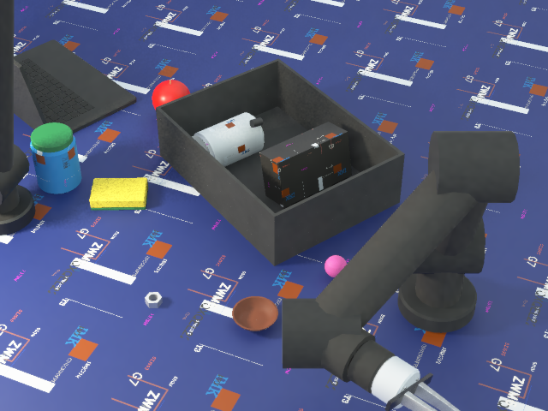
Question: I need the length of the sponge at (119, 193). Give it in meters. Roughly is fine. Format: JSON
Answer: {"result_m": 0.1}

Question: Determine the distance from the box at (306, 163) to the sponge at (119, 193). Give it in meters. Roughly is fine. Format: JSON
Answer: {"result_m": 0.4}

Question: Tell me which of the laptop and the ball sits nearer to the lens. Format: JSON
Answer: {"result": "ball"}

